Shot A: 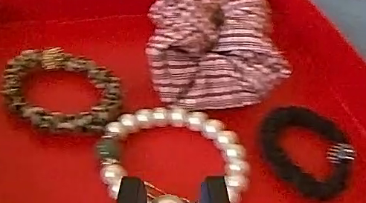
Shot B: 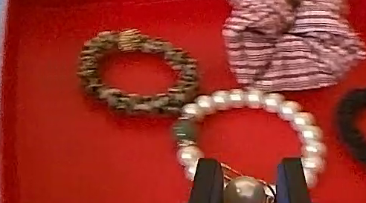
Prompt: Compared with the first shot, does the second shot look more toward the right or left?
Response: left

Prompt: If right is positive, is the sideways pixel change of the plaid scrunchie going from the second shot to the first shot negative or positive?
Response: negative

